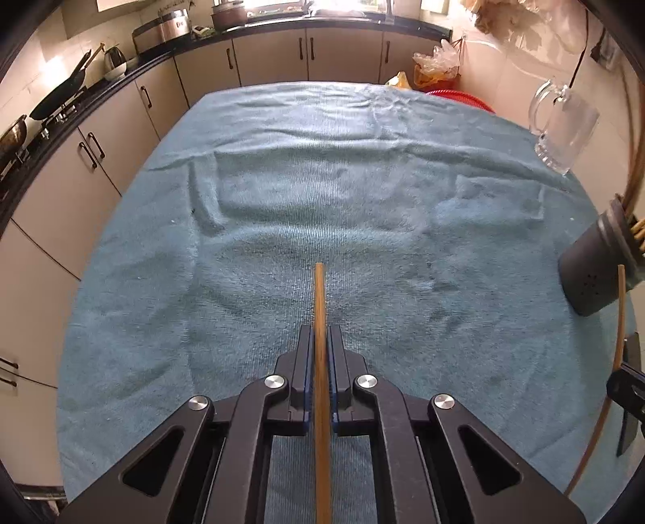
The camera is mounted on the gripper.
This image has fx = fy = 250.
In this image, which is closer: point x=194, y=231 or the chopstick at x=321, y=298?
the chopstick at x=321, y=298
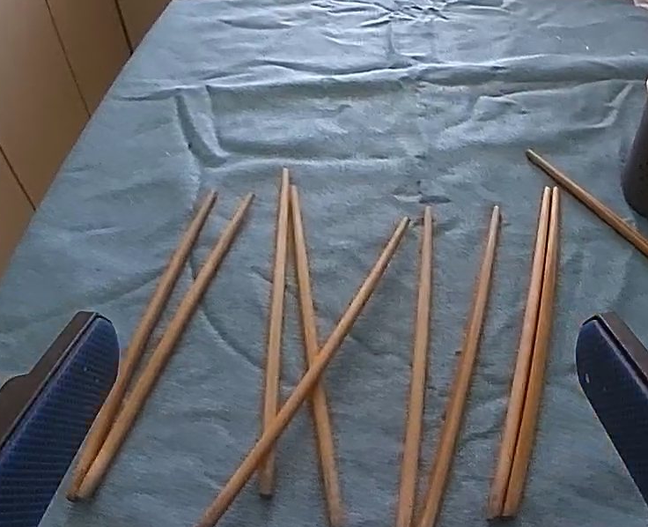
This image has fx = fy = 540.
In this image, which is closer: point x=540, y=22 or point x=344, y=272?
point x=344, y=272
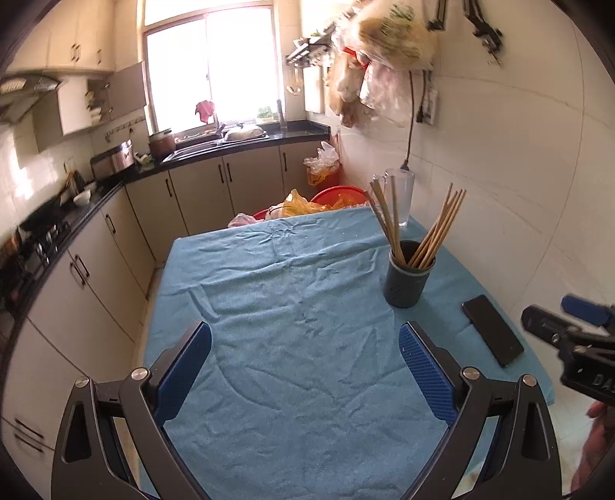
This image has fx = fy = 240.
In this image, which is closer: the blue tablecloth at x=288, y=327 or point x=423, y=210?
the blue tablecloth at x=288, y=327
